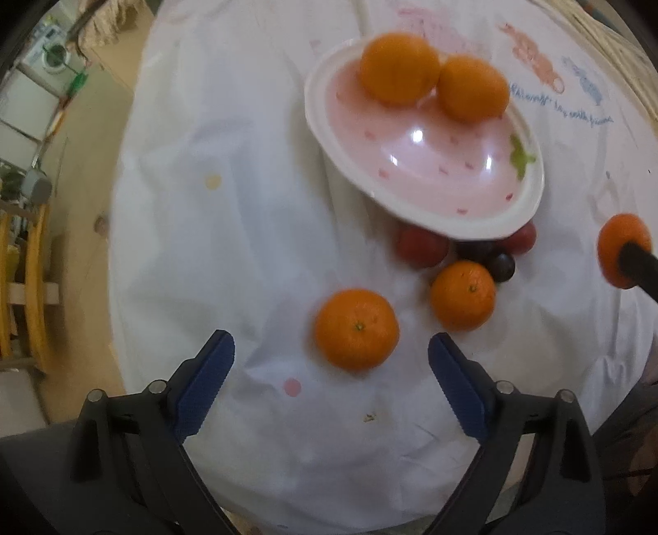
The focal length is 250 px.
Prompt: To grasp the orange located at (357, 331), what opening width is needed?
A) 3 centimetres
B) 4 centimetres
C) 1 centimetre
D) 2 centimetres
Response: B)

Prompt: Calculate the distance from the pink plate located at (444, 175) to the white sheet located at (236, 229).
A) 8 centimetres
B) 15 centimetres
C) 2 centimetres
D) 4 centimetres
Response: B)

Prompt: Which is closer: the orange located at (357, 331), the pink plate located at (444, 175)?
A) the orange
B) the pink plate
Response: A)

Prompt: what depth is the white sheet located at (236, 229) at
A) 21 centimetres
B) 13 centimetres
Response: B)

